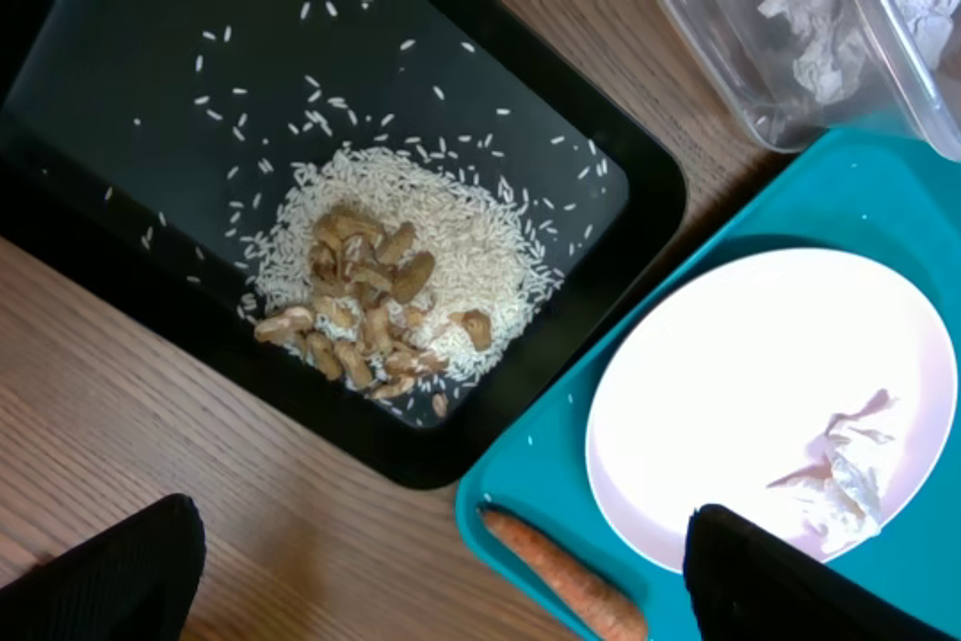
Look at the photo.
[request] Where's the black tray at pixel (31, 81) relative to the claw, left or right?
[reply] The black tray at pixel (31, 81) is positioned to the gripper's left.
[request] Work out where to send the fingers, relative to themselves, to reach the carrot at pixel (589, 595). I need it in centimetres. A rough figure will do.
[reply] The displacement from the fingertips to the carrot at pixel (589, 595) in the end-effector frame is 8 cm right, 20 cm down and 15 cm forward.
[request] Where is the black tray at pixel (31, 81) vertically relative to where my hand is pointing, in the wrist camera image in centimetres? A rough figure will do.
[reply] In the gripper's frame, the black tray at pixel (31, 81) sits relative to its pointing line, up or down, at 6 cm up.
[request] How far must you still advance to be level with the round plate at pixel (803, 330) in centimetres? A rough figure will do.
[reply] The round plate at pixel (803, 330) lies ahead of the gripper tips, along the gripper axis, by 19 cm.
[request] How far do the fingertips need to slide left or right to match up with the round plate at pixel (803, 330) in centimetres? A rough figure will do.
[reply] The horizontal offset in the image from the tool tip to the round plate at pixel (803, 330) is 18 cm right.
[request] How far forward must the end effector still travel before its fingertips draw even with the black tray at pixel (31, 81) in centimetres? A rough figure will do.
[reply] Projected onto the approach axis, the distance from the fingertips to the black tray at pixel (31, 81) comes to 20 cm.
